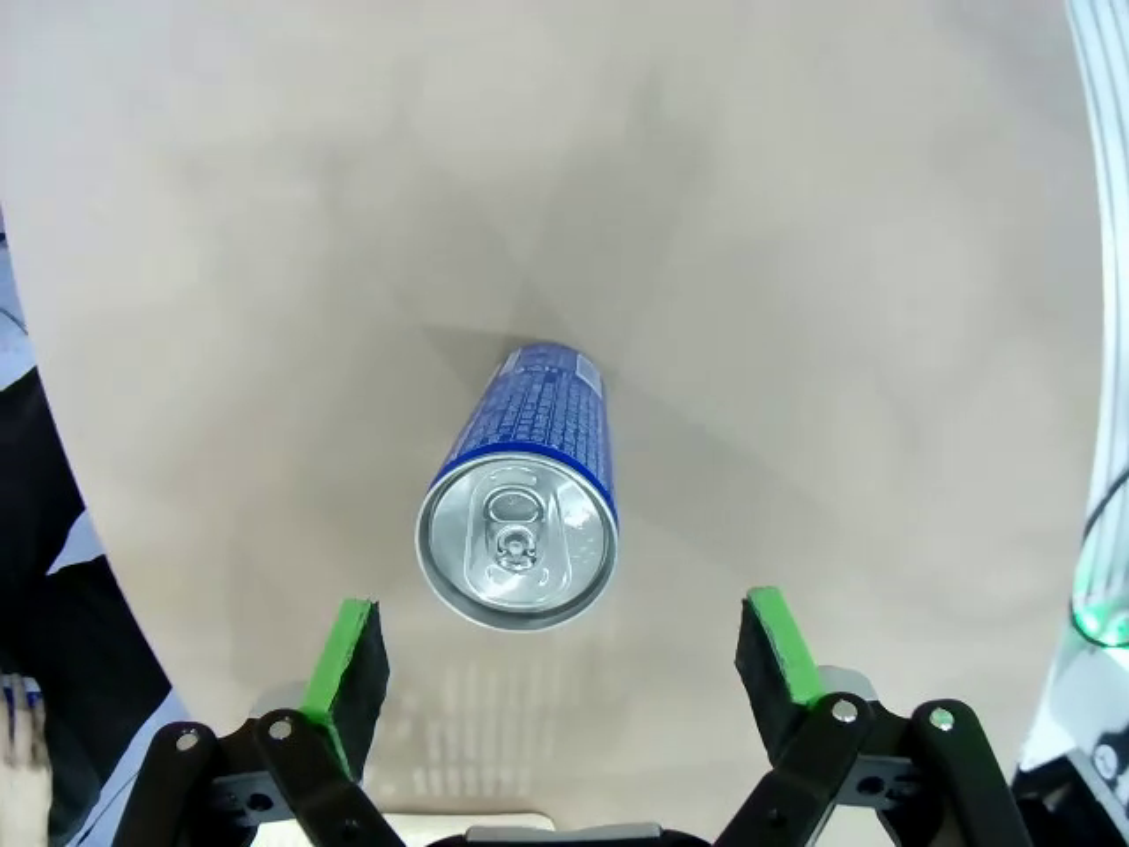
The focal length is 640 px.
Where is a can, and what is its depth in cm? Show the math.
Position in the image: (519, 521)
Endpoints: (431, 486), (613, 486)
Span in the image = 613 - 431 = 182 px
Actual span ≈ 4.6 cm
Depth = focal length × actual span / span in the image = 640 × 4.6 / 182 = 16.2 cm
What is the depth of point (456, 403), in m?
0.281
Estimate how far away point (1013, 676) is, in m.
0.331
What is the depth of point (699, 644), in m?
0.321
